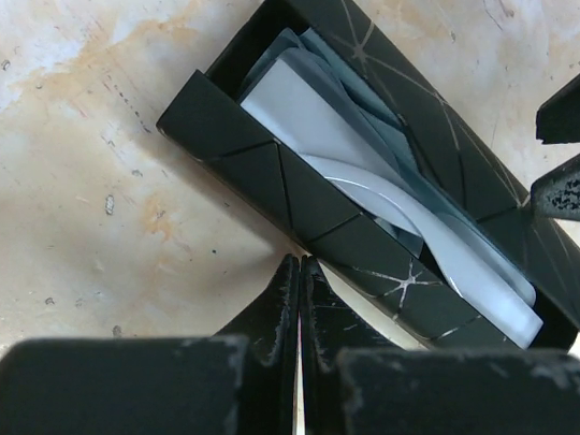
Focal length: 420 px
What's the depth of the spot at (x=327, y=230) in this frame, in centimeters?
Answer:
12.5 cm or so.
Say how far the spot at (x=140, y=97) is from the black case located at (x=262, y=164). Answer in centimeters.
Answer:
Looks like 4.9 cm.
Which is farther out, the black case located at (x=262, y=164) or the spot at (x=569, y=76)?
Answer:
The spot at (x=569, y=76).
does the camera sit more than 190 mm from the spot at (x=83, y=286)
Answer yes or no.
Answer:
no
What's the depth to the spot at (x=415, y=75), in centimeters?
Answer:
I'd estimate 12.6 cm.
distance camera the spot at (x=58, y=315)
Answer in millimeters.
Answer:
It's roughly 133 mm from the lens.
